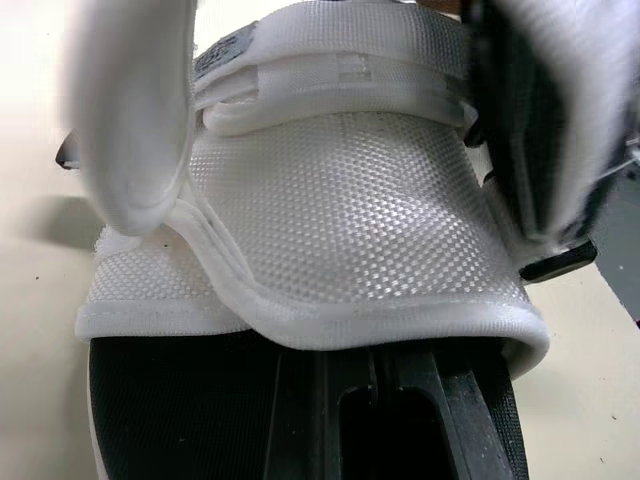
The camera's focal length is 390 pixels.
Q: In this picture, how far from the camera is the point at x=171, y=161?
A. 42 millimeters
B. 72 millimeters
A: B
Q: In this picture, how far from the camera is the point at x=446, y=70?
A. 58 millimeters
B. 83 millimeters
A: B
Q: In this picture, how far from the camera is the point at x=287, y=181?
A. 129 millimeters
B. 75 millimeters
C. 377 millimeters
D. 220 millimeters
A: B
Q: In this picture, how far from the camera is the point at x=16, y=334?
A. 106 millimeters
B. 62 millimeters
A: A
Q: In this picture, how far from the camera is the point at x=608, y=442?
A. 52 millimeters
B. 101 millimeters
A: B
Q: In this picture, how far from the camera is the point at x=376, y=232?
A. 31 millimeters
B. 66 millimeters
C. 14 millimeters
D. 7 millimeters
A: B
